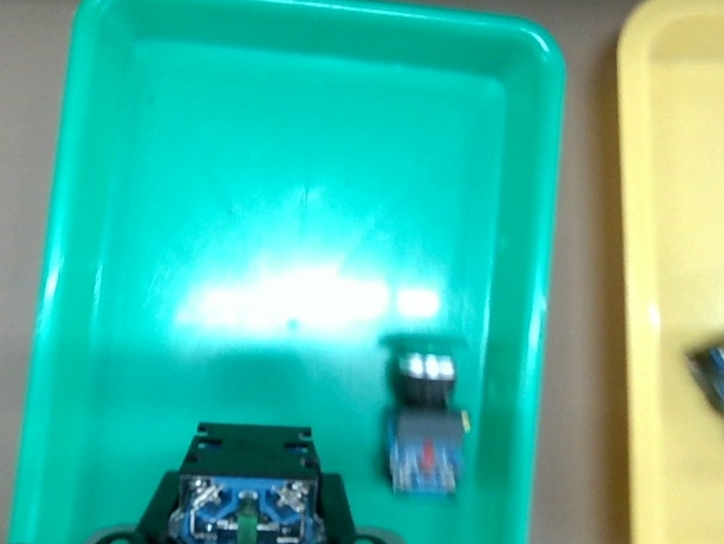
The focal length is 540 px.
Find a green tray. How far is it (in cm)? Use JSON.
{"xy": [305, 183], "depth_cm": 29.0}
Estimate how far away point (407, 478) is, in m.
0.257
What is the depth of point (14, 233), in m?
0.285
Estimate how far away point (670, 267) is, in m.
0.290
